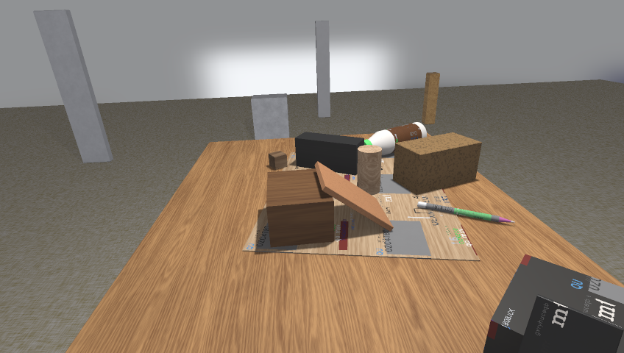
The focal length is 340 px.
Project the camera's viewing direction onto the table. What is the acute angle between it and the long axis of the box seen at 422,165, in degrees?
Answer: 68
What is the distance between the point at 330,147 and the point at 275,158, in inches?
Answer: 4.2
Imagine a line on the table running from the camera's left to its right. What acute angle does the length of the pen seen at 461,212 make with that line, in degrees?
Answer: 27
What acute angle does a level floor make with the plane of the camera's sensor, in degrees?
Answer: 66
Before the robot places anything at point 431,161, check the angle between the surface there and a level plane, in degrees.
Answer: 90
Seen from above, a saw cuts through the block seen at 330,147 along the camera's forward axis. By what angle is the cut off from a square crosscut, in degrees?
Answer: 26
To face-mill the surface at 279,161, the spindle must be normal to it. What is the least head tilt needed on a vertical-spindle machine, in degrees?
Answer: 90
